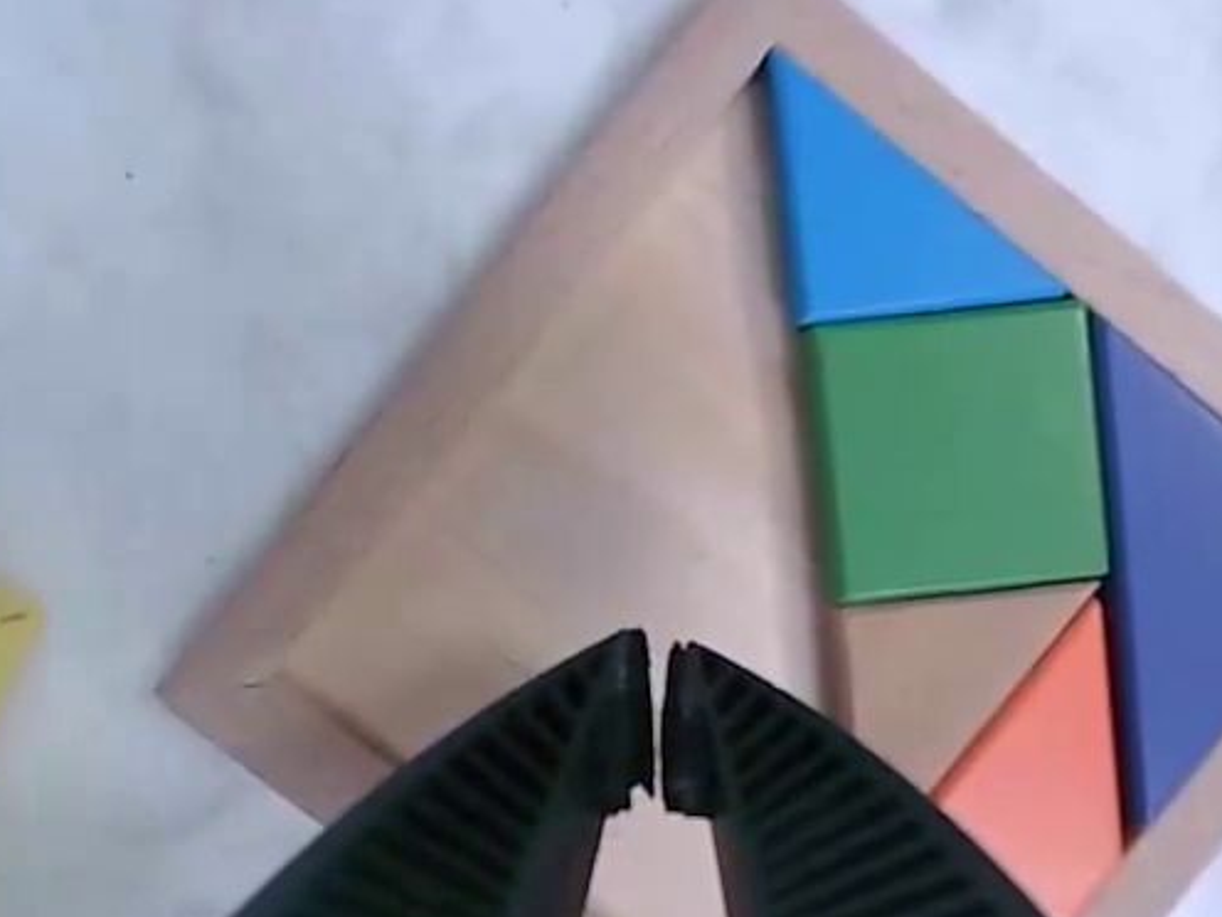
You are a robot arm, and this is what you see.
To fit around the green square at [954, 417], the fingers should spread 3.5 cm.
